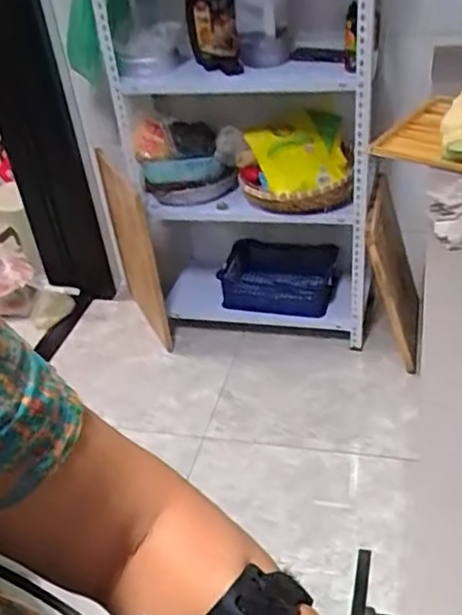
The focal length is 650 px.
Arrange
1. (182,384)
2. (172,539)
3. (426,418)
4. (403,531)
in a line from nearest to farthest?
(172,539) < (403,531) < (426,418) < (182,384)

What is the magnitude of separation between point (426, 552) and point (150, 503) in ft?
4.257

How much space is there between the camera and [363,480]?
1616mm

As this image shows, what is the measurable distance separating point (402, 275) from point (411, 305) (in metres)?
0.095

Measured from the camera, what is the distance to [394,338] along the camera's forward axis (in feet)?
6.206

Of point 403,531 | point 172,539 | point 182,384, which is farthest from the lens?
point 182,384

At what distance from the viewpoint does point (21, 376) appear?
28.9 cm

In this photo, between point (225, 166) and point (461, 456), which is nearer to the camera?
point (461, 456)

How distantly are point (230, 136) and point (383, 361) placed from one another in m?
0.806

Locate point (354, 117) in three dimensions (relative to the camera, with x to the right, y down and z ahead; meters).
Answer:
(0.312, -0.477, 1.661)

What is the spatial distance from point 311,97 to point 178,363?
91.4 cm

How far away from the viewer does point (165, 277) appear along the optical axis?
219.1 centimetres

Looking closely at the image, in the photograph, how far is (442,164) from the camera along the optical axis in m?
1.307

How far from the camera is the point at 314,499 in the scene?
5.313ft

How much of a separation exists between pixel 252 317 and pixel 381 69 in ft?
2.700

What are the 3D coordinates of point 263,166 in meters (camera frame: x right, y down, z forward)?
(0.091, -0.387, 1.805)

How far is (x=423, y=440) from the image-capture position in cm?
167.0

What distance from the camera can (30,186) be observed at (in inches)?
88.35

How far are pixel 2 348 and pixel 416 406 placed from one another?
1.596 metres

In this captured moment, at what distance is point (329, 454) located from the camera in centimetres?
169.7

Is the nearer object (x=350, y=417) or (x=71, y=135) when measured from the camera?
(x=350, y=417)

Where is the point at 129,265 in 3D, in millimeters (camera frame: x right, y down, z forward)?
(-333, -137, 2159)
